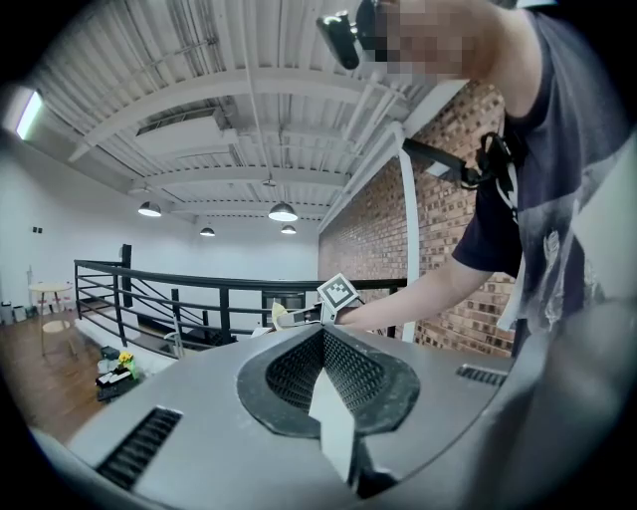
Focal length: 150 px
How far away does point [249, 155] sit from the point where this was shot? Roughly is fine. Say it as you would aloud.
Two hundred twenty-five centimetres.
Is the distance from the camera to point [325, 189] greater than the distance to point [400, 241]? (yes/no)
Yes.
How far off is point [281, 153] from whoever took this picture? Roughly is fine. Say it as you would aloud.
Two hundred twenty-six centimetres.
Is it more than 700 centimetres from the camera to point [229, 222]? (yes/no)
No.
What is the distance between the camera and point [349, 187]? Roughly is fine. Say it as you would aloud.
Two hundred fifty-six centimetres.
